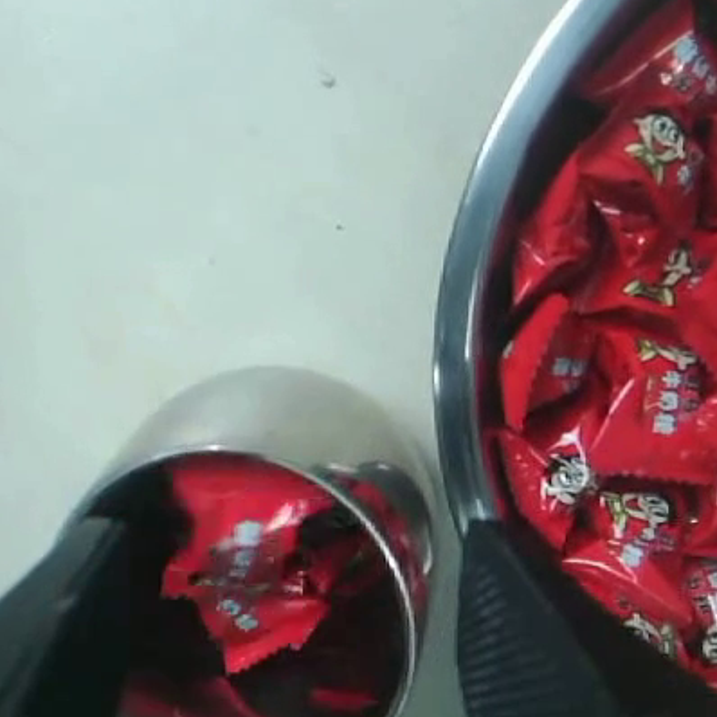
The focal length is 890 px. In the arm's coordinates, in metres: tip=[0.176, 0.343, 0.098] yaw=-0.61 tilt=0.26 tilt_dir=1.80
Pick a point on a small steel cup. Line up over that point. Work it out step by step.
Small steel cup: at (299, 420)
Going straight down, the gripper lands at: (337, 482)
Offset right in the image ≈ -0.010 m
Offset up in the image ≈ 0.007 m
Image right, in the arm's axes = (cos(yaw), sin(yaw)) = (cos(-0.61), sin(-0.61)) = (0.820, -0.573)
Image up, in the arm's axes = (-sin(yaw), cos(yaw)) = (0.573, 0.820)
Move = offset right × image right + offset up × image up = -0.010 × (0.820, -0.573) + 0.007 × (0.573, 0.820) = (-0.004, 0.011) m
Target = tip + move = (0.176, 0.343) + (-0.004, 0.011) = (0.172, 0.354) m
Length of the move = √((-0.004)² + 0.011²) = 0.012 m
Lined up already (within 0.02 m)? 0.012 < 0.02, so yes
